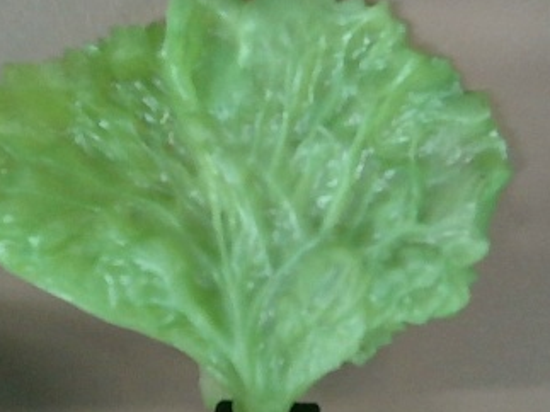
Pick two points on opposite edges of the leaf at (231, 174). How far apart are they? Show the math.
True size ≈ 9.0 cm
Edges: (99, 318), (387, 7)
Size in pixels = √((387 − 99)² + (318 − 7)²) = 424 px
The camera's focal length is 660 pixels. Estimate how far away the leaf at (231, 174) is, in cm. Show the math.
Distance = focal length × true size ÷ size in pixels = 660 × 9.0 ÷ 424 = 14.0 cm
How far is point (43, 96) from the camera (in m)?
0.140
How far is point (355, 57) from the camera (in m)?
0.134
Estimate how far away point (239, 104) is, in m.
0.134
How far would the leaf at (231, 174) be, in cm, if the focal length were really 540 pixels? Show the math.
Distance = focal length × true size ÷ size in pixels = 540 × 9.0 ÷ 424 = 11.5 cm
